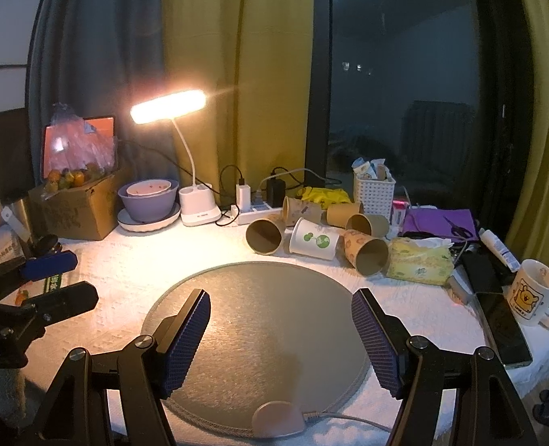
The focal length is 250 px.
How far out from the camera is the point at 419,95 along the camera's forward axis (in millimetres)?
689

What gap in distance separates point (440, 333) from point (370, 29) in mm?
813

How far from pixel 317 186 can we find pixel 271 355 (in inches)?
20.00

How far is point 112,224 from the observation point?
0.536 metres

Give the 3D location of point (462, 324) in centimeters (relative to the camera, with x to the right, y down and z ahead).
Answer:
(28.1, 15.3, 27.2)

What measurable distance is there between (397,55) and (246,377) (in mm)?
924

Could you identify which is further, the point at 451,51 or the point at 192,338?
the point at 451,51

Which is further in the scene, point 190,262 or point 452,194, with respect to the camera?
point 452,194

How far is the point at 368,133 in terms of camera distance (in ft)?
2.348

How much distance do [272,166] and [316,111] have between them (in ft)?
0.642

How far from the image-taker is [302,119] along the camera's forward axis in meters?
0.578

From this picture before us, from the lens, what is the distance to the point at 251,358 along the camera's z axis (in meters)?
0.261

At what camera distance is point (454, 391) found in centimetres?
18.1

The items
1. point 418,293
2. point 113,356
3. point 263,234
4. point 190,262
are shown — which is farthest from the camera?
point 263,234

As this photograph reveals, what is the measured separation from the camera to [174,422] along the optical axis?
176mm

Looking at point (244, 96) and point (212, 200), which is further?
point (212, 200)

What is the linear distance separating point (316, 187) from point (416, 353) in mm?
618

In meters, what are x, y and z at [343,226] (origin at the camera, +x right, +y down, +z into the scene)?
(0.161, 0.007, 0.566)

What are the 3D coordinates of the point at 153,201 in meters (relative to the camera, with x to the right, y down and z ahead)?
(-0.283, -0.050, 0.532)

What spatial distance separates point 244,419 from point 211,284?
0.766 ft

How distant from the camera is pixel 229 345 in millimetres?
278

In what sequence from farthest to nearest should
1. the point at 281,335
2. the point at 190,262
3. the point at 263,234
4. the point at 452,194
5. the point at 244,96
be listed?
1. the point at 452,194
2. the point at 244,96
3. the point at 263,234
4. the point at 190,262
5. the point at 281,335

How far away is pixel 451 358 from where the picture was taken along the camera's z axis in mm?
61
